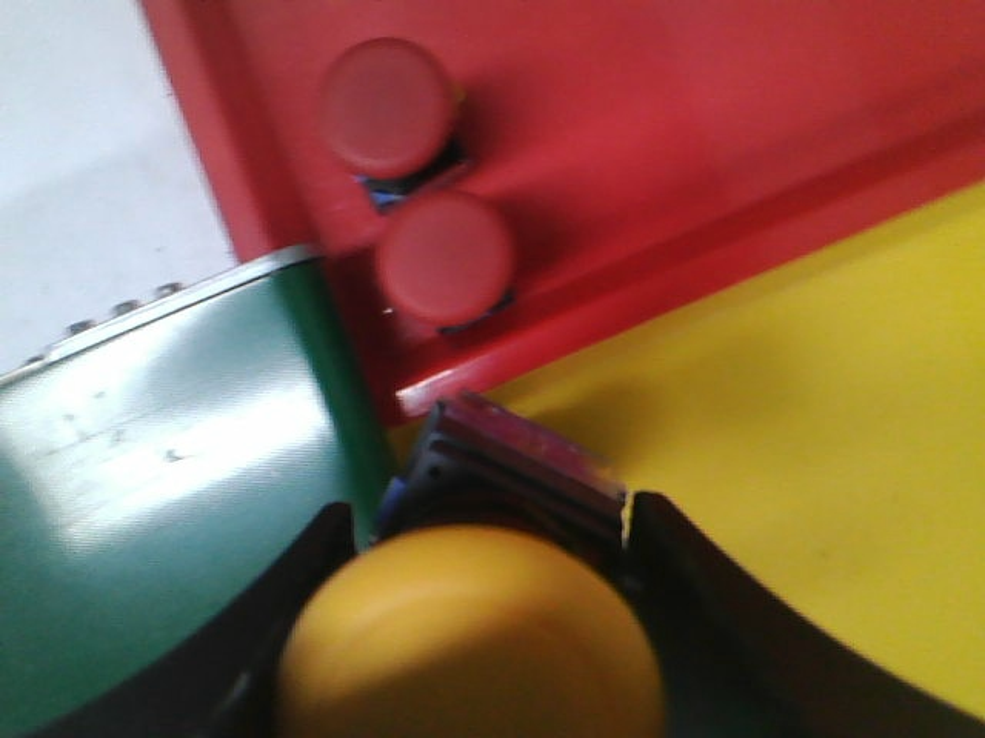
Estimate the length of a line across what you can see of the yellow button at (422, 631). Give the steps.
Physical span ≈ 3.5 cm
Opposite edges: (294, 631), (642, 631)
Span in pixels = 642 − 294 = 348 px
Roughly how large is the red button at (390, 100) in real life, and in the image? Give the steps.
Physical span ≈ 3.8 cm
Opposite edges: (390, 39), (390, 177)
Span in pixels = 177 − 39 = 138 px
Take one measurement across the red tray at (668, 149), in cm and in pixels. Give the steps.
Physical span ≈ 22.9 cm
Opposite edges: (222, 210), (904, 210)
Span in pixels = 904 − 222 = 682 px
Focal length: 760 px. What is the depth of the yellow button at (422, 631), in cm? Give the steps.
Depth = focal length × physical span / span in pixels = 760 × 3.5 / 348 = 7.6 cm
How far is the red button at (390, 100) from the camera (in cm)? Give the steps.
Depth = focal length × physical span / span in pixels = 760 × 3.8 / 138 = 20.9 cm
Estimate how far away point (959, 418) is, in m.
0.289
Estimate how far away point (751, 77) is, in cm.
28.3
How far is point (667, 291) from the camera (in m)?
0.255
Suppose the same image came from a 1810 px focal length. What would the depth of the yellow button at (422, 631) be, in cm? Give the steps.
Depth = focal length × physical span / span in pixels = 1810 × 3.5 / 348 = 18.2 cm
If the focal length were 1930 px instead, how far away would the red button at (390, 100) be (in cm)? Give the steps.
Depth = focal length × physical span / span in pixels = 1930 × 3.8 / 138 = 53.1 cm
